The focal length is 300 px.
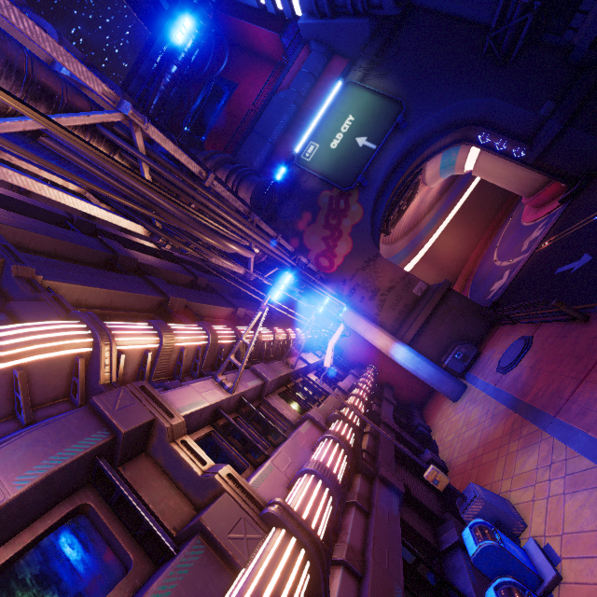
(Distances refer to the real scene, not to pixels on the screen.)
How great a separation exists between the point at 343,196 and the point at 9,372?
22.3 metres

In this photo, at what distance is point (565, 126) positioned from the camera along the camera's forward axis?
1897 cm

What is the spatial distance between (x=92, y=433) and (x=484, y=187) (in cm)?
7174

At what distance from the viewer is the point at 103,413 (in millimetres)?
4184

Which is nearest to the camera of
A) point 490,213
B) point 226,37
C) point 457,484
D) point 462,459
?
point 457,484

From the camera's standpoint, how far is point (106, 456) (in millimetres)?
4066

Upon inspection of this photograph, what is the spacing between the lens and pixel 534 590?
5.56 metres

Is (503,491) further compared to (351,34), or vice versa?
(351,34)

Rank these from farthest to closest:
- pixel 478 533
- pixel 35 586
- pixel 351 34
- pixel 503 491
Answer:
pixel 351 34 → pixel 503 491 → pixel 478 533 → pixel 35 586

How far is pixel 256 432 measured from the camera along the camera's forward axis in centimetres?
753

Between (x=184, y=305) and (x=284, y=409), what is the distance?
216 inches

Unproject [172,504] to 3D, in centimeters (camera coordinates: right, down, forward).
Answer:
(-174, 283, 411)

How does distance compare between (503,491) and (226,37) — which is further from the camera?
(226,37)

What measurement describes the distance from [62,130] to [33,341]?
11.6 feet

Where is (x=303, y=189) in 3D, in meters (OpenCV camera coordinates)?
(0.42, -8.81, 24.20)

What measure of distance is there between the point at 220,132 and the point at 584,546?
46427mm

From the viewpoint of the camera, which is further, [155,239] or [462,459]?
[462,459]

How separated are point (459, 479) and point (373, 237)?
18155 mm

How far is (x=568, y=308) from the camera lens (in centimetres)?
1002

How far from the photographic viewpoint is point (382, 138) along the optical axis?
2209cm

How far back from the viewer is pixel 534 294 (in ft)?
54.3

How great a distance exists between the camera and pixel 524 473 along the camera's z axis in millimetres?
7984

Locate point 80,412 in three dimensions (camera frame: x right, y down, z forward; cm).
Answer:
(-302, 158, 414)
